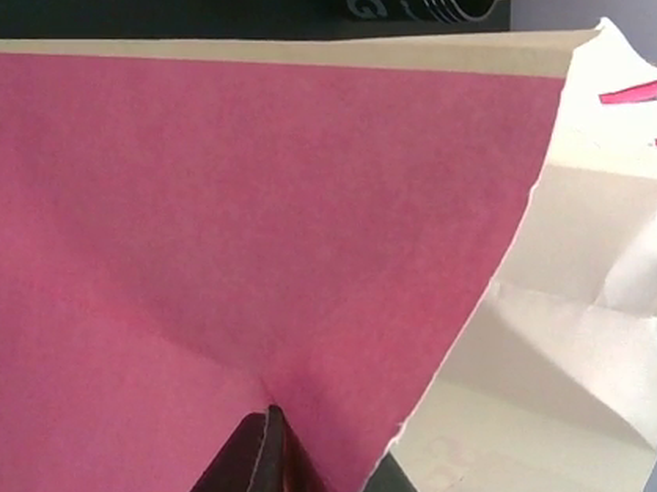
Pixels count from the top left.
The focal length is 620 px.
more distant of the spot at (x=134, y=7) / the spot at (x=411, y=24)	The spot at (x=411, y=24)
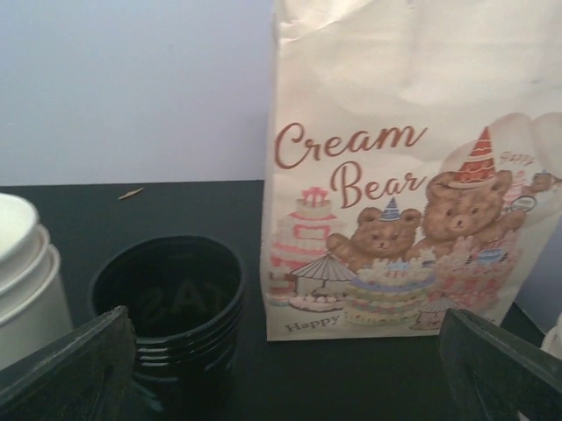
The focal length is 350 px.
more distant of the spot at (x=43, y=408) / the spot at (x=417, y=343)	The spot at (x=417, y=343)
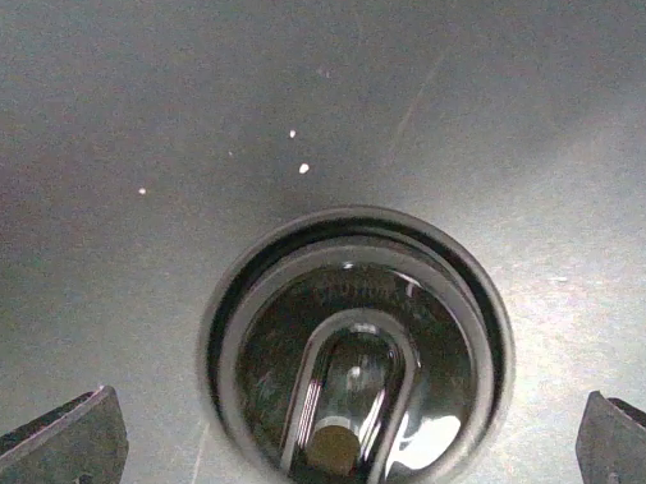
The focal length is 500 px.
more distant of the spot at (x=270, y=176) / the spot at (x=371, y=475)	The spot at (x=270, y=176)
